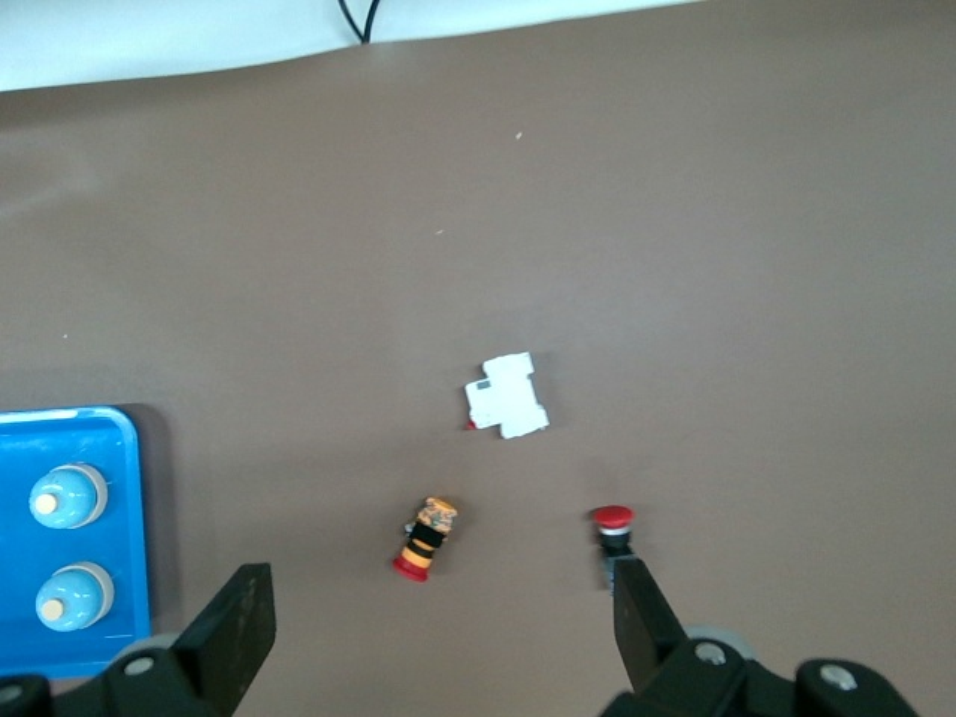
How far left or right of the fingertips is the white switch block at <502, 399> (mm)? Count right as positive. Answer: +35
How far forward is the white switch block at <502, 399>, measured from the fingertips along where the gripper points (mm)? Answer: 391
